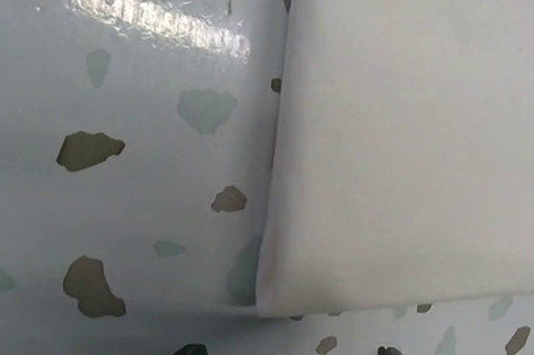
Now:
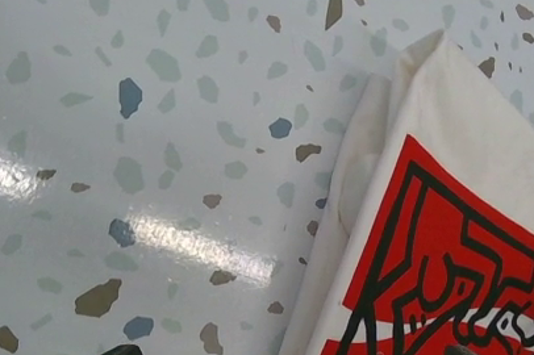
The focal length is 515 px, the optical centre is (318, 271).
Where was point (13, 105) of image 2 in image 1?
out of view
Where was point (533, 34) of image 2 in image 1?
out of view
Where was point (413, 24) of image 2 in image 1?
out of view
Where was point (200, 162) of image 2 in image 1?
out of view
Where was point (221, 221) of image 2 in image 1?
[52, 0]
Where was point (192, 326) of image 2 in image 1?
[40, 272]
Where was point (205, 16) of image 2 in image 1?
out of view
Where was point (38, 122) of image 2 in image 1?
out of view
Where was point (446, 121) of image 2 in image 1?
out of view
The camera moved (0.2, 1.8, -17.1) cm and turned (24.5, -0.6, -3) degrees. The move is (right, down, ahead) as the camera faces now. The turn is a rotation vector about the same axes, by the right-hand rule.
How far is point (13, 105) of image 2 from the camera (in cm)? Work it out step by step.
Same point in image 1: out of view, so can't triangulate
Depth ≈ 24.9 cm
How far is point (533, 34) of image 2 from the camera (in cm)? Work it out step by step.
Same point in image 1: out of view, so can't triangulate
Depth ≈ 42.2 cm
